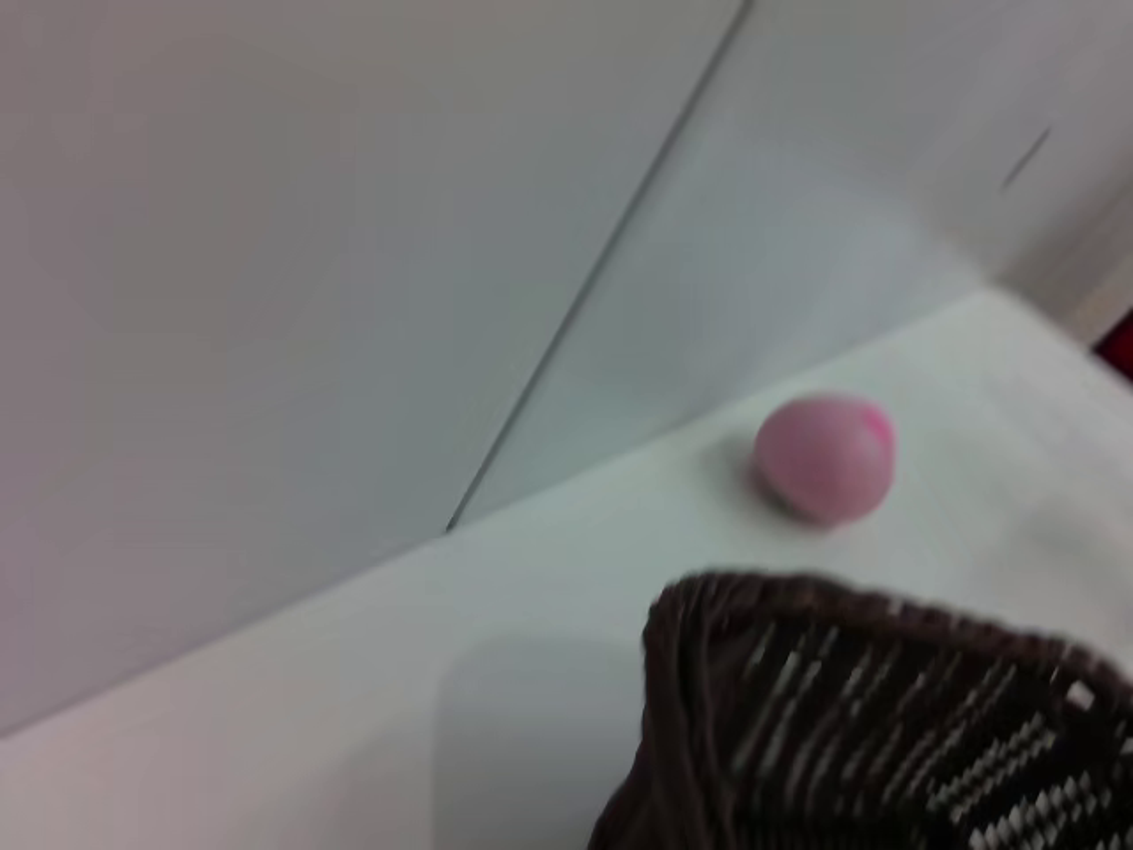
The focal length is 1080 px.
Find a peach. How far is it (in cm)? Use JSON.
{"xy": [824, 457], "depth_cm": 49.2}
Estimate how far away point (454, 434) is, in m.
0.354
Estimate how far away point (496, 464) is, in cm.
40.0
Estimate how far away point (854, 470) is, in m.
0.491
